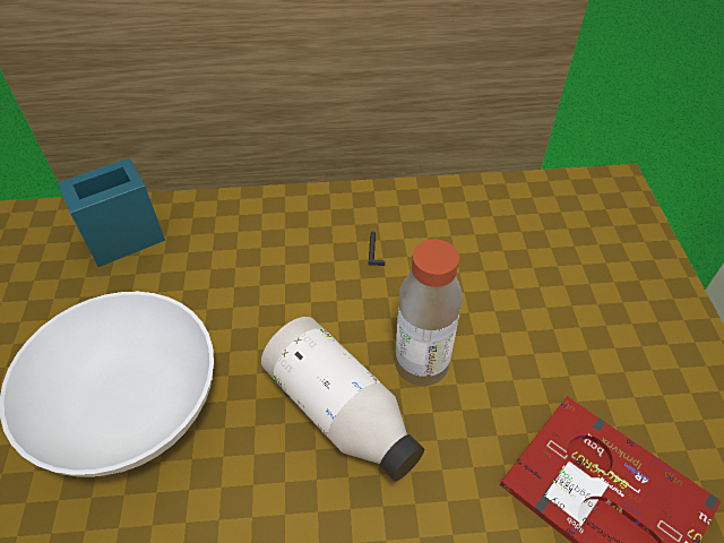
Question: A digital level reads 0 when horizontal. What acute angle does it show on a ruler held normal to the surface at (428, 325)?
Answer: 0°.

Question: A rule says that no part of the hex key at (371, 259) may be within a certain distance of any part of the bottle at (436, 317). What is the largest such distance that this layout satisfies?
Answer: 82 mm.

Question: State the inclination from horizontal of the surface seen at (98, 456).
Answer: 36°.

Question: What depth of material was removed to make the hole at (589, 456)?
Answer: 6 mm.

